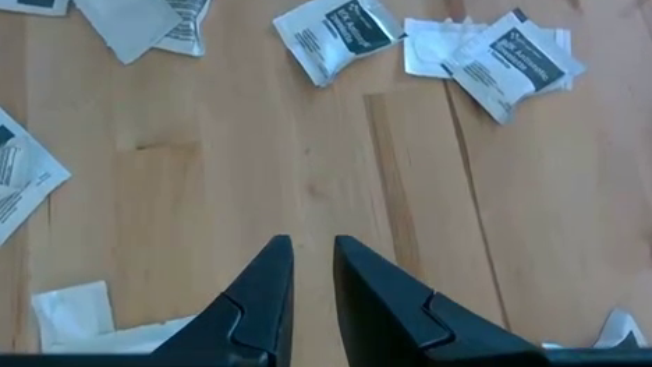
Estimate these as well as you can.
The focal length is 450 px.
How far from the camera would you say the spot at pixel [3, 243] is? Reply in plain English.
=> The camera is 205mm from the spot at pixel [3, 243].
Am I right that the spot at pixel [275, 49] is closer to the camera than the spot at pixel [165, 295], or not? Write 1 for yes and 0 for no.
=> 0
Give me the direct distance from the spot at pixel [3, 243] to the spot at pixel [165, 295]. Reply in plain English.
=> I'd say 85mm.
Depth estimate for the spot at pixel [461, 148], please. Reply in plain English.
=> About 239mm.
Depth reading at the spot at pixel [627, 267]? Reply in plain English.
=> Around 232mm.
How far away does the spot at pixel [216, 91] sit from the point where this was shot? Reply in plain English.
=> Estimated at 235mm.
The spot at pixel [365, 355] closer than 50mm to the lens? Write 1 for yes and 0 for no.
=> 0
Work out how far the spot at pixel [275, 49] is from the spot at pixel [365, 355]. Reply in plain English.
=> I get 194mm.
